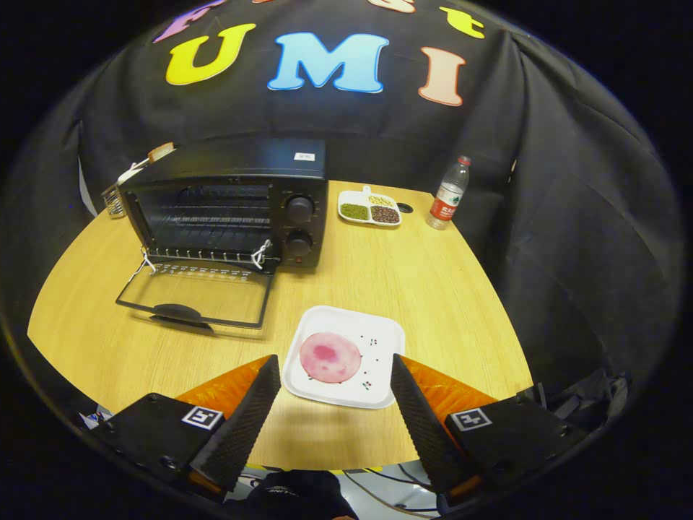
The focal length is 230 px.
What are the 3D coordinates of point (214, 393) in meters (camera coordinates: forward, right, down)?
(0.079, -0.062, 0.072)

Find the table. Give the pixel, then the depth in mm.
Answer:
[423, 289], 409 mm

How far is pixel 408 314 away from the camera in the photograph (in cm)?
35.7

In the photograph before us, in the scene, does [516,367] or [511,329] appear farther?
[511,329]

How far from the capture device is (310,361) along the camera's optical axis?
26.3 cm

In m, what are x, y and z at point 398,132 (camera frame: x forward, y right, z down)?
(0.639, 0.170, -0.479)

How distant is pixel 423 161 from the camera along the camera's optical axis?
72.2 centimetres

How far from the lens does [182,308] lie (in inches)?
10.95

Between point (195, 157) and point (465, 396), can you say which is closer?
point (465, 396)

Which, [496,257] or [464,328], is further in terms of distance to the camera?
[496,257]

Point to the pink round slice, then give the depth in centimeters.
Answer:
(330, 357), 27.2 centimeters

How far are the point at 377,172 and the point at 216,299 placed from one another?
670 mm

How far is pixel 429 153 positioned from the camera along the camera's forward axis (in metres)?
0.698

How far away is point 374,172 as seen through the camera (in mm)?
744

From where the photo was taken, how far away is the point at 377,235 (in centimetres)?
53.7

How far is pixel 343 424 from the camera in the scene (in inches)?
7.82

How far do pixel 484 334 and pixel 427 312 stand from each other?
0.117 m

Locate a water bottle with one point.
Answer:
[449,193]

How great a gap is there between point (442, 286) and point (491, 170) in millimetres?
631

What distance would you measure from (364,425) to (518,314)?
0.701 metres

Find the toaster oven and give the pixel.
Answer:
[228, 206]
